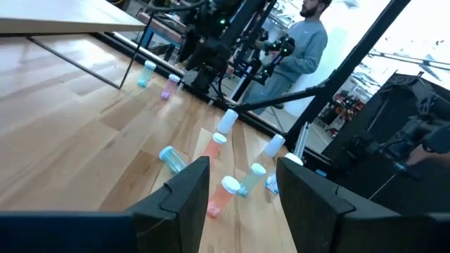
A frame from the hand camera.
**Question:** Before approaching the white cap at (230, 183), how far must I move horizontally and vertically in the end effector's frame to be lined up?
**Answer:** Left 6 mm, then down 122 mm.

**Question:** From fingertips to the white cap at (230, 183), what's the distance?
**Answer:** 210 mm.

